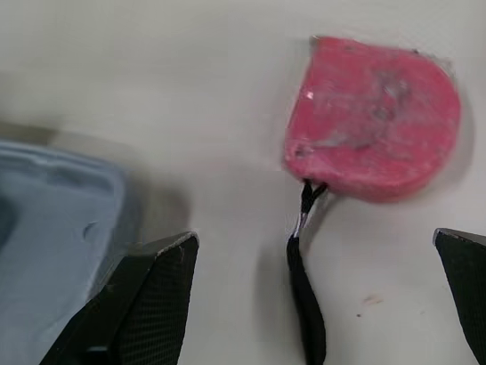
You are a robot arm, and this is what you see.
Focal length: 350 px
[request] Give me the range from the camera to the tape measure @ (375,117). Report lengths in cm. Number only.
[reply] 13.0
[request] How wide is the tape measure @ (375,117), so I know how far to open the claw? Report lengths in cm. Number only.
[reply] 6.1
